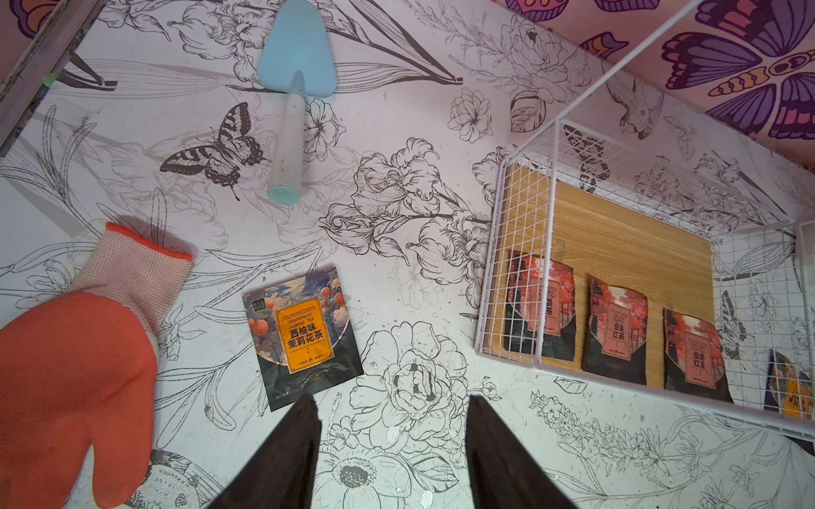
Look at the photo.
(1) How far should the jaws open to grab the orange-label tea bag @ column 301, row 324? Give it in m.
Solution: About 0.037 meters.
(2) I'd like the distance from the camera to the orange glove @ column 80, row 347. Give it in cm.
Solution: About 20.1 centimeters.
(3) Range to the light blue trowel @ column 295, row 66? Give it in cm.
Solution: About 27.6 centimeters.
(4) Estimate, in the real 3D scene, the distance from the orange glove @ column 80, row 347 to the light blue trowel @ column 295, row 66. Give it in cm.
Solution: About 27.3 centimeters.
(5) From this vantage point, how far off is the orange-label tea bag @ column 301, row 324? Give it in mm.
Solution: About 240 millimeters.
